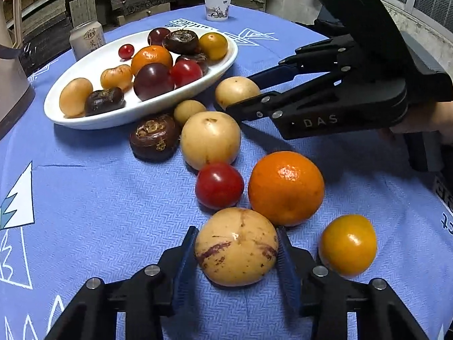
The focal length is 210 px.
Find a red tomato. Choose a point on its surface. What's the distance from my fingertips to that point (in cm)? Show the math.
Where the fingertips would meet: at (236, 233), depth ≈ 13.1 cm
Red tomato: at (220, 185), depth ≈ 11.9 cm
Ahead = object depth − fingertip depth = 11.9 − 13.1 = -1.2 cm
Right of the fingertips ≈ -1.0 cm
Down from the fingertips ≈ -3.1 cm
Distance = √(ahead² + right² + down²) = √((-1.2)² + (-1.0)² + (-3.1)²) = 3.5 cm
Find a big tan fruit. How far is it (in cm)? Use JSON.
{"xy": [210, 139], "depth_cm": 13.0}
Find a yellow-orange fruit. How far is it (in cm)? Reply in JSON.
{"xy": [347, 245], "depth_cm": 9.5}
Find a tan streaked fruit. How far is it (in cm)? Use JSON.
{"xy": [236, 246], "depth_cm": 9.1}
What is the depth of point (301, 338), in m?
0.09
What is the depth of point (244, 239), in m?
0.09
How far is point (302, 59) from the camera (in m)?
0.16
